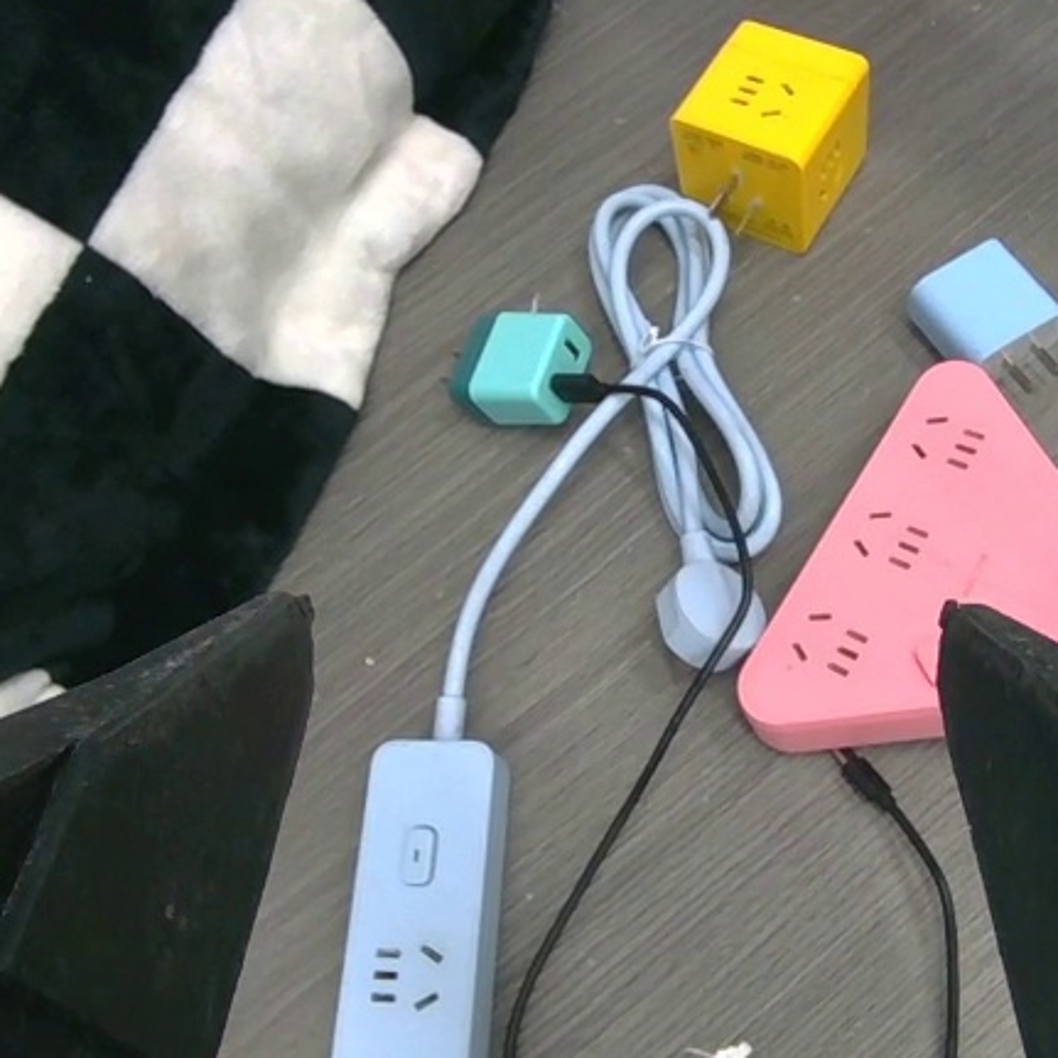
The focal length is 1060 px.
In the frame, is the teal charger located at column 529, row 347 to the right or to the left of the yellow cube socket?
left
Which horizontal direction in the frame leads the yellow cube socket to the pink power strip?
right
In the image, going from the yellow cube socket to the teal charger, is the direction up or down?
down
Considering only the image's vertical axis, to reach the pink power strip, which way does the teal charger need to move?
down
